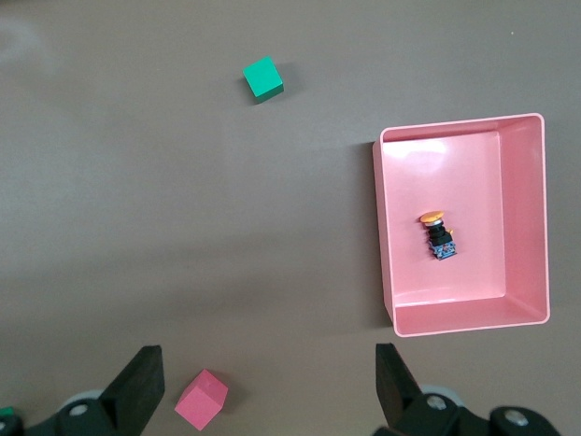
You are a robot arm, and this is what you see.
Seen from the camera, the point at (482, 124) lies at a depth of 55.6 cm.
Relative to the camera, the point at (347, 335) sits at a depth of 65.7 cm.
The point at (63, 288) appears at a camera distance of 65.9 cm.
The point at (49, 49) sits 61.4 cm from the camera.
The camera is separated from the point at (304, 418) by 67.7 cm.
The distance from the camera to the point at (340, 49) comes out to 60.4 cm.
